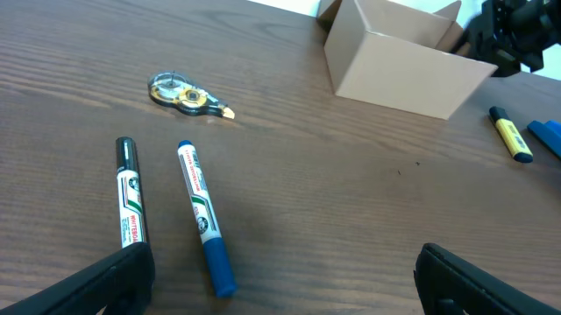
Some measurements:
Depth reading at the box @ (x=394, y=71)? 36.8cm.
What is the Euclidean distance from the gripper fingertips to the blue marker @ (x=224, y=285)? 11.4cm.
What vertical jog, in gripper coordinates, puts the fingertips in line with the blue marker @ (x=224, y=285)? 8.8cm down.
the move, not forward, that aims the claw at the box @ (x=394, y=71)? 14.5cm right, then 1.2cm up.
